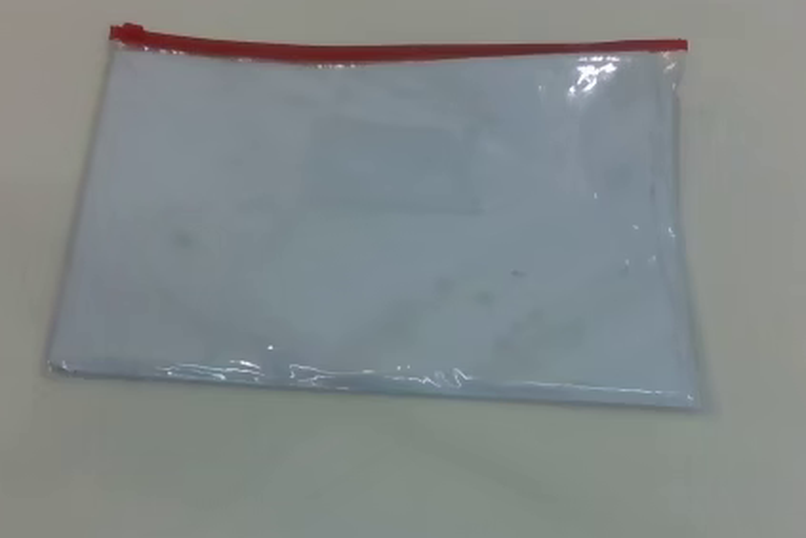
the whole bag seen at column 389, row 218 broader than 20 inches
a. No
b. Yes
a.

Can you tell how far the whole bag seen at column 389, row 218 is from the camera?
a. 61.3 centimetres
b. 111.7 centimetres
a.

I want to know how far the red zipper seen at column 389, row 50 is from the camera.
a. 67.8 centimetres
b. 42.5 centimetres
a.

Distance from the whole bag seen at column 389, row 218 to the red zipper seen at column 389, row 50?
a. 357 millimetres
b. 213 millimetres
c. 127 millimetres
c.

